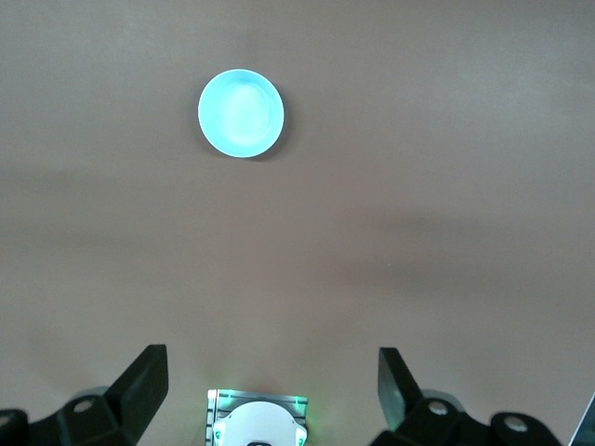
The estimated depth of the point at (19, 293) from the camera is 24.2 in.
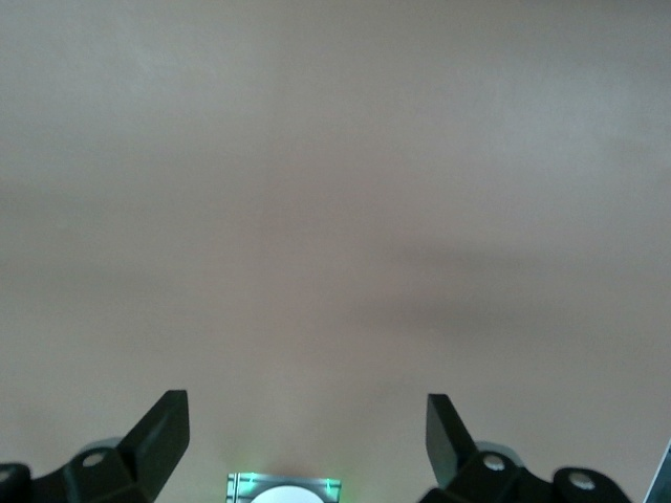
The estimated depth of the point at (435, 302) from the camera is 23.8 in.
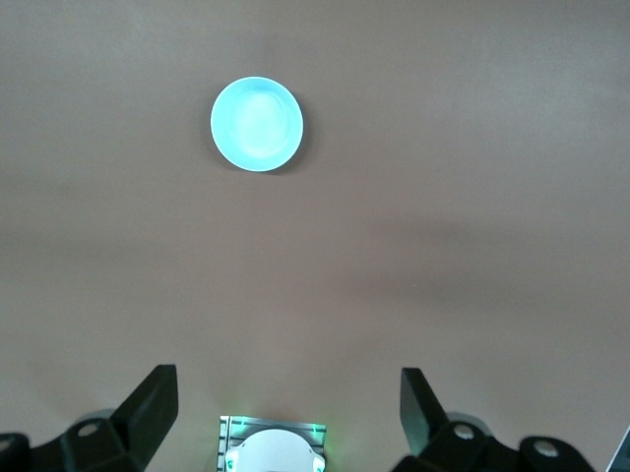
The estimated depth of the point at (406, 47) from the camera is 20.0 in.
